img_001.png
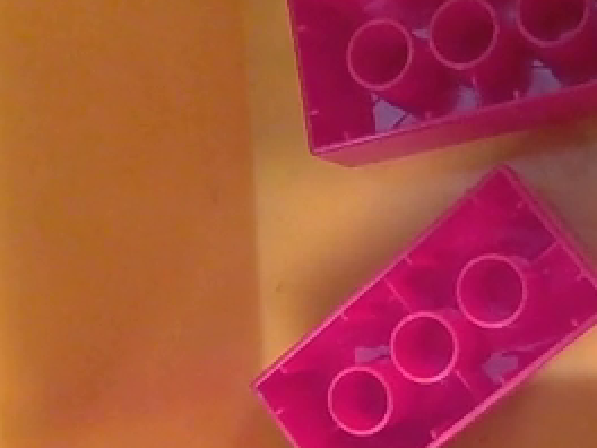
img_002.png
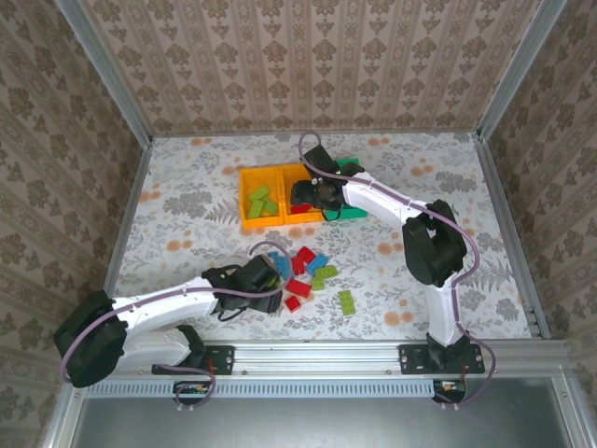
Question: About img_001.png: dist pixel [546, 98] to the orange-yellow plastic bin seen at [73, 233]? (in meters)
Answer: Somewhere around 0.08 m.

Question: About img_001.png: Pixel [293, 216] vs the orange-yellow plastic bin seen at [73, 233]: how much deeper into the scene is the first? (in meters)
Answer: Pixel [293, 216] is farther by 0.05 m.

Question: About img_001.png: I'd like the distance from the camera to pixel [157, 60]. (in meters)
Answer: That's 0.17 m.

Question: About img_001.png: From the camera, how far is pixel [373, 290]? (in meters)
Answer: I'd say 0.16 m.

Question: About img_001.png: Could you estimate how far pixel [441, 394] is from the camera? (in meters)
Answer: Depth: 0.16 m.

